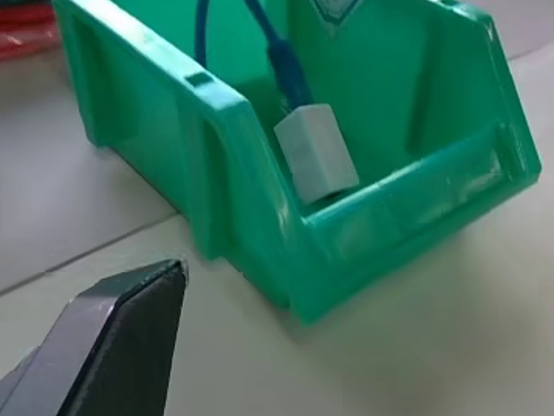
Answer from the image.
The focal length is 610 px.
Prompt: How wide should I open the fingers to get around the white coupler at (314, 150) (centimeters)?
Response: Approximately 2.4 centimeters.

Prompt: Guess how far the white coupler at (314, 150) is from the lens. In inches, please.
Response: Approximately 9.7 inches.

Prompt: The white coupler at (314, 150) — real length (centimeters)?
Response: Approximately 3.8 centimeters.

